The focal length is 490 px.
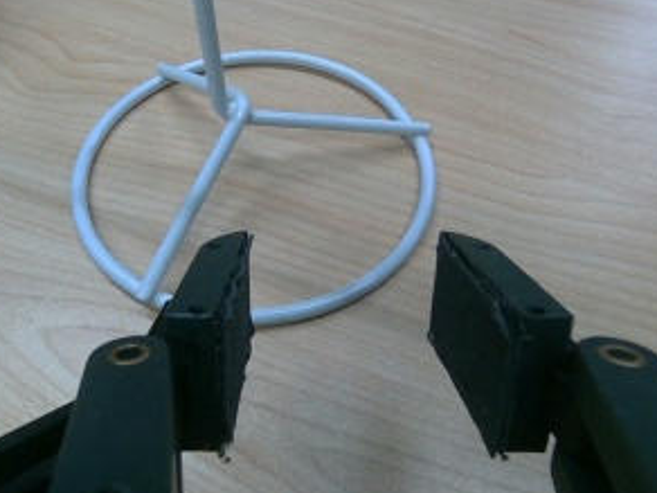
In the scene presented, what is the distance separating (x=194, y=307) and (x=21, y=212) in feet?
0.44

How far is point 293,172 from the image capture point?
0.19 meters

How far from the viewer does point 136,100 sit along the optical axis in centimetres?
20.4

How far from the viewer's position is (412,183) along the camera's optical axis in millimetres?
188

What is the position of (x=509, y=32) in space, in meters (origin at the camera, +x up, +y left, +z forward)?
(0.108, -0.091, 0.249)

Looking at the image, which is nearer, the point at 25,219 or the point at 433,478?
the point at 433,478

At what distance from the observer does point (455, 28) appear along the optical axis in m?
0.25

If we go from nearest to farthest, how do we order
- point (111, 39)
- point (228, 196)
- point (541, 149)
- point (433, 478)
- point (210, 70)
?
1. point (433, 478)
2. point (210, 70)
3. point (228, 196)
4. point (541, 149)
5. point (111, 39)

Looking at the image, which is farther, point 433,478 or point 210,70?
point 210,70

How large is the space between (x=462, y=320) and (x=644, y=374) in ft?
0.10

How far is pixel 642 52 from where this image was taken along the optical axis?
0.799 ft

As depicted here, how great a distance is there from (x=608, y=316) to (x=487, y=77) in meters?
0.12

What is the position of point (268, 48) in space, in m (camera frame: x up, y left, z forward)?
(0.096, 0.029, 0.233)

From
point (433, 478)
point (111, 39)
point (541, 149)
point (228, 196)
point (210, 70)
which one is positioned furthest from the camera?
point (111, 39)

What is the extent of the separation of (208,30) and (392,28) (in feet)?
0.45

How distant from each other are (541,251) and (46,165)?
0.614 feet

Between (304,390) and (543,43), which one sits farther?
(543,43)

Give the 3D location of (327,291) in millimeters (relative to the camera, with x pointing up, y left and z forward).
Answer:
(-15, 1, 159)

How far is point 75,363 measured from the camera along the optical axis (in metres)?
0.14

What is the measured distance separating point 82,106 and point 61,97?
1.3 cm

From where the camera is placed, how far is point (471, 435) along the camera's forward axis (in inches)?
5.38

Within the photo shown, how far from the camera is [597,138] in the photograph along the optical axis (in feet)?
0.68

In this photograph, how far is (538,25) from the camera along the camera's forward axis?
0.25 m
